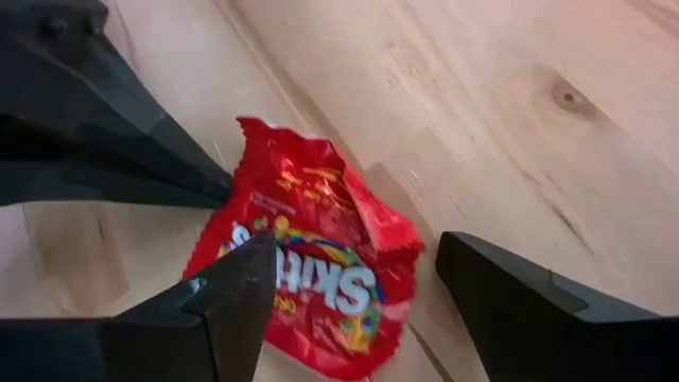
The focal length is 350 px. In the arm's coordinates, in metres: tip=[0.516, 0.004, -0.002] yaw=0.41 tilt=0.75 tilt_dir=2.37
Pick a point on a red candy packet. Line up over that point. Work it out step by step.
Red candy packet: pixel (350, 243)
Spot straight below the gripper: (370, 247)
Offset right in the image: about -0.003 m
Offset up in the image: about -0.001 m
Image right, in the arm's axes = (cos(yaw), sin(yaw)) = (cos(0.41), sin(0.41)) = (0.917, 0.399)
Image up, in the arm's axes = (-sin(yaw), cos(yaw)) = (-0.399, 0.917)
Move = offset right * image right + offset up * image up = -0.003 * (0.917, 0.399) + (-0.001) * (-0.399, 0.917) = (-0.002, -0.002) m
Goal = tip + move = (0.516, 0.004) + (-0.002, -0.002) = (0.514, 0.002) m
Distance to move = sqrt((-0.002)^2 + (-0.002)^2) = 0.003 m
Already lined up (within 0.02 m)? 0.003 < 0.02, so yes
